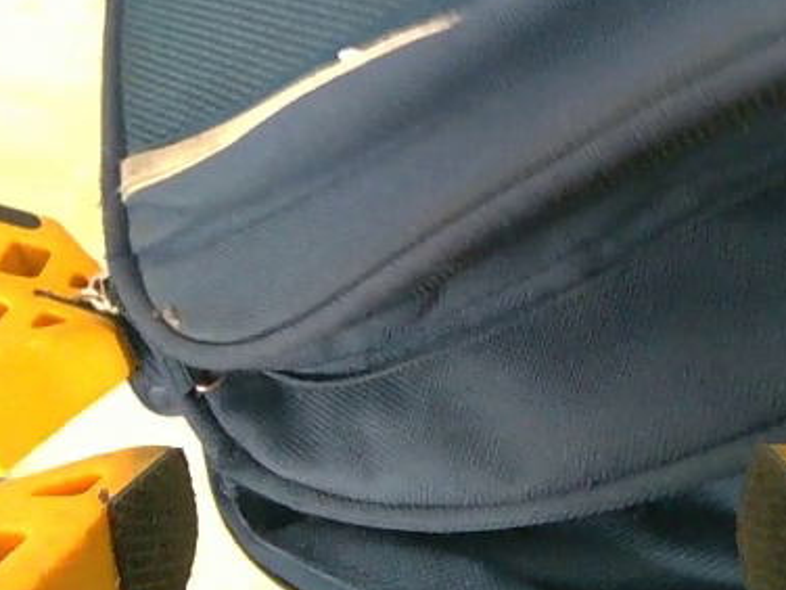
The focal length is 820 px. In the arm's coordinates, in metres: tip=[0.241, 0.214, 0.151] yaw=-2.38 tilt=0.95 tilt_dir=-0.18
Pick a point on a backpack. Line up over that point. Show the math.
Backpack: at (621, 93)
Where the gripper would land: (626, 480)
Error right in the image ≈ 0.013 m
Error up in the image ≈ 0.051 m
Image right, in the arm's axes = (cos(yaw), sin(yaw)) = (cos(-2.38), sin(-2.38)) = (-0.724, -0.690)
Image up, in the arm's axes = (-sin(yaw), cos(yaw)) = (0.690, -0.724)
Move = error right × image right + error up × image up = 0.013 × (-0.724, -0.690) + 0.051 × (0.690, -0.724) = (0.026, -0.046) m
New position = tip + move = (0.241, 0.214) + (0.026, -0.046) = (0.267, 0.168) m
Distance to move = √(0.026² + (-0.046)²) = 0.053 m
Lined up already (within 0.02 m)? 0.053 ≥ 0.02, so no
